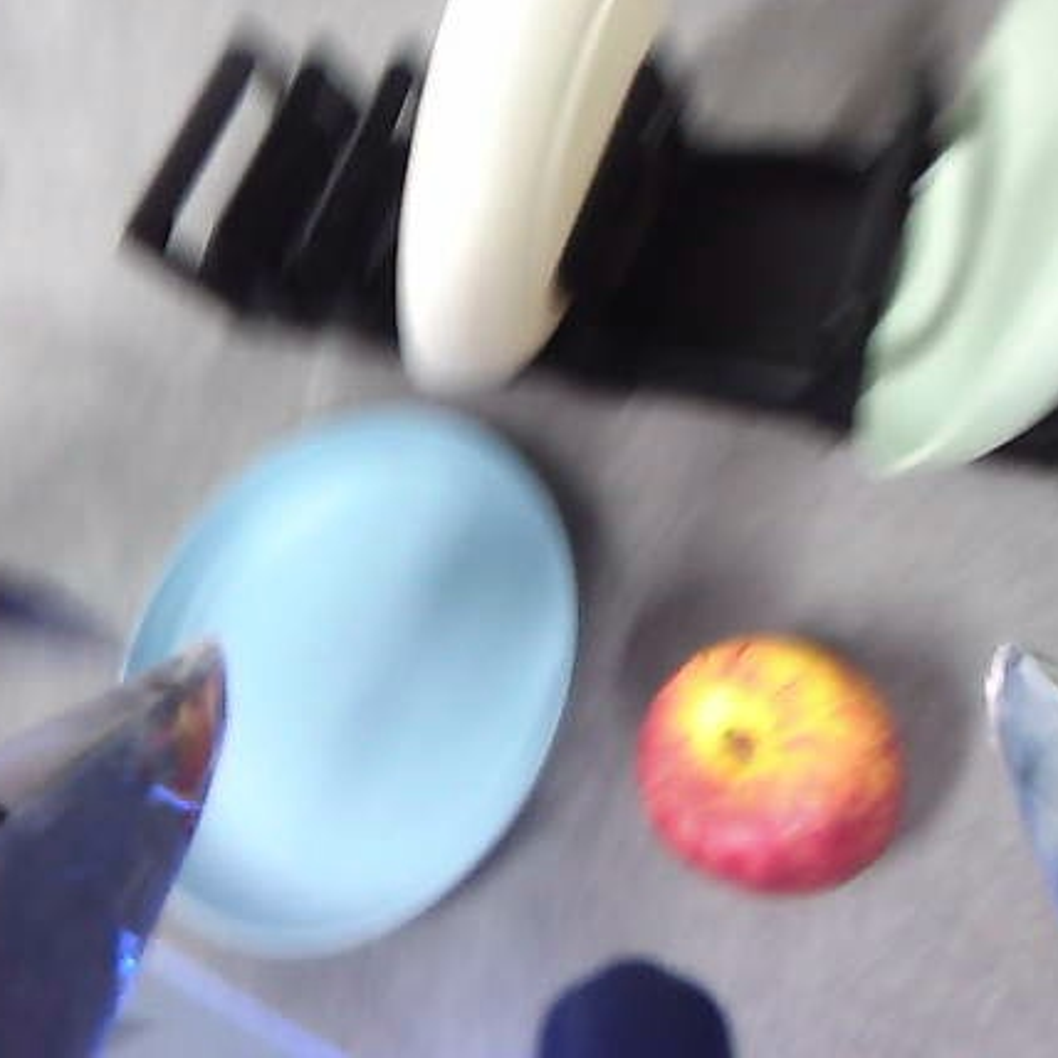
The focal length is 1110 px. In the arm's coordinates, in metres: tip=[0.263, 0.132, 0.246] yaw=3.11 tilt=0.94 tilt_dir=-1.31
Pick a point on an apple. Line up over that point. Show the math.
Apple: at (772, 767)
Where the gripper would land: (902, 928)
Error right in the picture ≈ -0.021 m
Error up in the picture ≈ 0.032 m
Picture right, in the arm's axes = (cos(yaw), sin(yaw)) = (cos(3.11), sin(3.11)) = (-1.000, 0.032)
Picture up, in the arm's axes = (-sin(yaw), cos(yaw)) = (-0.032, -1.000)
Move = error right · picture right + error up · picture up = -0.021 · (-1.000, 0.032) + 0.032 · (-0.032, -1.000) = (0.020, -0.033) m
Target = tip + move = (0.263, 0.132) + (0.020, -0.033) = (0.283, 0.099) m
Distance to move = √(0.020² + (-0.033)²) = 0.039 m
Already lined up (within 0.02 m)? 0.039 ≥ 0.02, so no
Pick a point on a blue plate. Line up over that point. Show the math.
Blue plate: at (381, 577)
Where the gripper would land: (902, 928)
Error right in the picture ≈ -0.187 m
Error up in the picture ≈ 0.135 m
Picture right, in the arm's axes = (cos(yaw), sin(yaw)) = (cos(3.11), sin(3.11)) = (-1.000, 0.032)
Picture up, in the arm's axes = (-sin(yaw), cos(yaw)) = (-0.032, -1.000)
Move = error right · picture right + error up · picture up = -0.187 · (-1.000, 0.032) + 0.135 · (-0.032, -1.000) = (0.183, -0.141) m
Target = tip + move = (0.263, 0.132) + (0.183, -0.141) = (0.446, -0.009) m
Distance to move = √(0.183² + (-0.141)²) = 0.231 m
Already lined up (within 0.02 m)? 0.231 ≥ 0.02, so no
